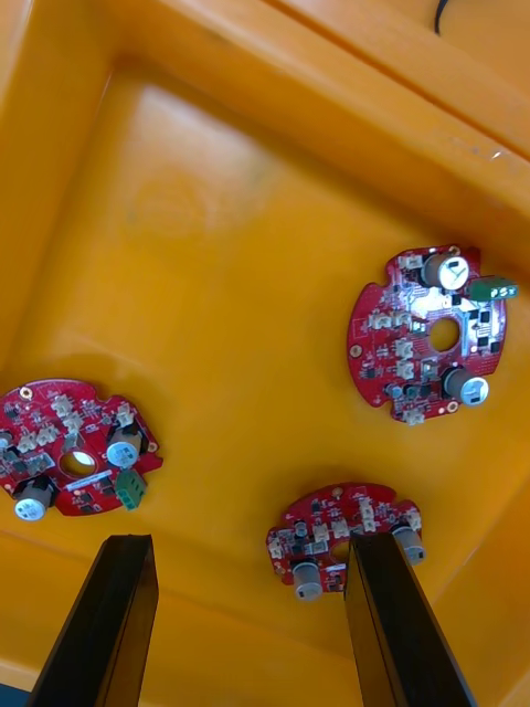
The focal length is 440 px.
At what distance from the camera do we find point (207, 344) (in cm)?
22.8

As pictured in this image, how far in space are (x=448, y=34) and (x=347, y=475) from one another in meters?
0.226

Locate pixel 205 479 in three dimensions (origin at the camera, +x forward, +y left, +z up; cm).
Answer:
(25.1, 2.8, -7.9)

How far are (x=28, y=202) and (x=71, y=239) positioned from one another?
30 mm

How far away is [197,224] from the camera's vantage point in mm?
211

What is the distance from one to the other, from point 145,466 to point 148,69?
19.8 cm

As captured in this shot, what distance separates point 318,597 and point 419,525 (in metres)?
0.072

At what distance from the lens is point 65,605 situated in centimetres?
24.3

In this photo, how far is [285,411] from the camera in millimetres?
240

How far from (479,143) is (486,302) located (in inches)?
3.92

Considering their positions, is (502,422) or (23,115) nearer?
(23,115)

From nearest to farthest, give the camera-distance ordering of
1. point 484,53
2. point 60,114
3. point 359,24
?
point 359,24 < point 60,114 < point 484,53

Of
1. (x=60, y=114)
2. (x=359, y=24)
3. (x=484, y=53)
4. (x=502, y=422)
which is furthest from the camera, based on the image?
(x=502, y=422)

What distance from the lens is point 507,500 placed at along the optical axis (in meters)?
0.264

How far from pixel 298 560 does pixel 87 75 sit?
0.891 ft

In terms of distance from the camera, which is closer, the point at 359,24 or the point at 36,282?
the point at 359,24

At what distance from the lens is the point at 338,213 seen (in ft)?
0.693

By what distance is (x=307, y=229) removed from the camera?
213 mm

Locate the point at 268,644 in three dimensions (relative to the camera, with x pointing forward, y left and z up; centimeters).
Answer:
(27.7, -0.9, -19.5)

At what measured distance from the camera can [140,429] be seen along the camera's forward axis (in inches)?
9.02

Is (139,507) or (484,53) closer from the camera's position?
(484,53)

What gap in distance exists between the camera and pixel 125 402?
22.3cm

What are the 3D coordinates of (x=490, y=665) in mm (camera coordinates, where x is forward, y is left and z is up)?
(236, -130, -177)
